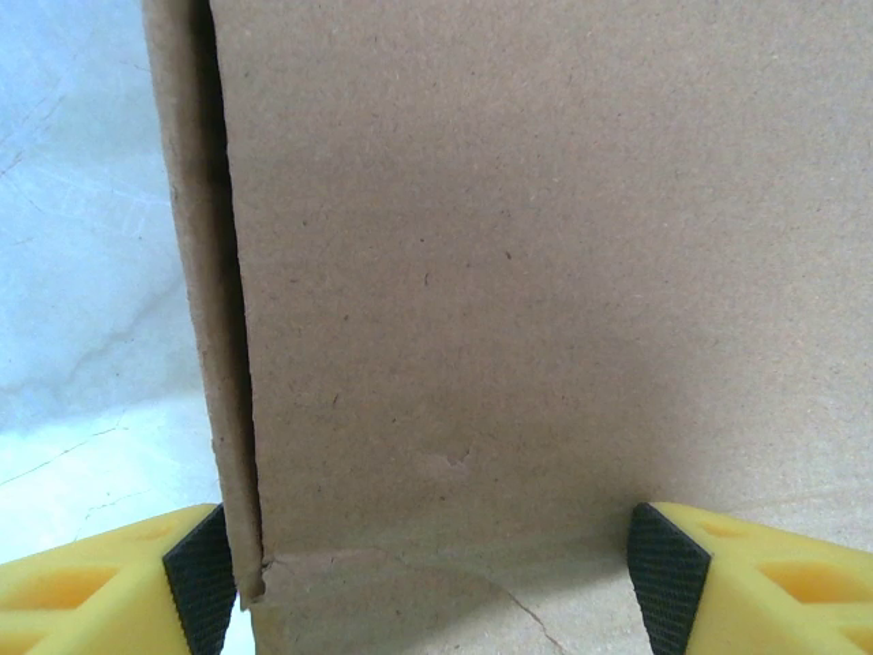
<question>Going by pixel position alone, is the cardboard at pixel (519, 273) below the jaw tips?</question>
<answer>no</answer>
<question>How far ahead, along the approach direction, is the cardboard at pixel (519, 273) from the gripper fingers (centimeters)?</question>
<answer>1.0 centimeters</answer>
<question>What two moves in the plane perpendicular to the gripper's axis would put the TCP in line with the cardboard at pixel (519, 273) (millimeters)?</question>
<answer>13 millimeters to the right; 44 millimeters up</answer>
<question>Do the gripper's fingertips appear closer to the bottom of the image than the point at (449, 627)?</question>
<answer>no</answer>
